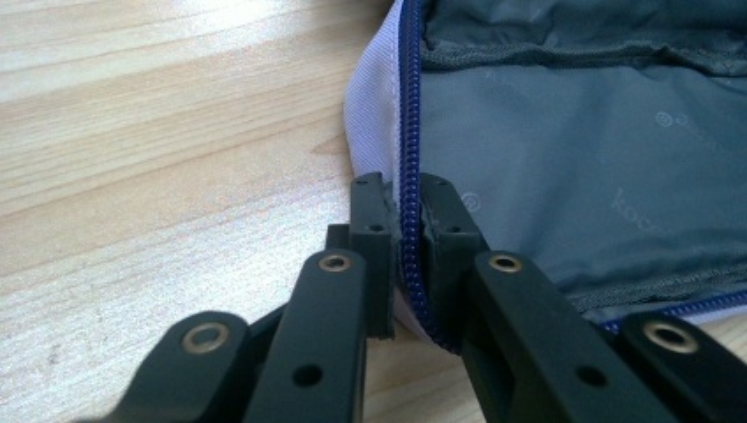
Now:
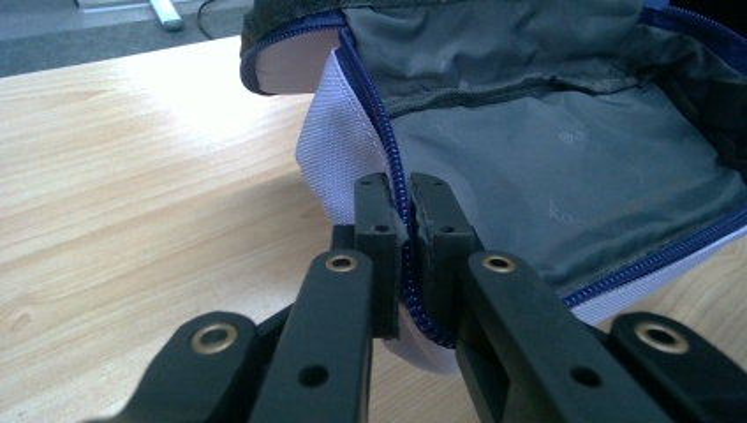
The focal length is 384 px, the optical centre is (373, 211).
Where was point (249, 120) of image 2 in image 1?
out of view
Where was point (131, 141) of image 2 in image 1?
out of view
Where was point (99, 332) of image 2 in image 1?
out of view
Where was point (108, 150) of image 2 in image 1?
out of view
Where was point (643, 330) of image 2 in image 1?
on the gripper
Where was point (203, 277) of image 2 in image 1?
[78, 275]
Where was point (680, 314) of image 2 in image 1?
out of view
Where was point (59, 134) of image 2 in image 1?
out of view
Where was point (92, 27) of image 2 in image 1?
out of view
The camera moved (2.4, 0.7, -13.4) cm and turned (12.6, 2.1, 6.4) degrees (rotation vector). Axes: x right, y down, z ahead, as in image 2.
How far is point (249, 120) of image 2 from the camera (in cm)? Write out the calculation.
In image 1: out of view, so can't triangulate
Depth by eye ≈ 29.8 cm
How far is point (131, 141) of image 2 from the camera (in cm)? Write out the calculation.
In image 1: out of view, so can't triangulate
Depth by eye ≈ 26.6 cm
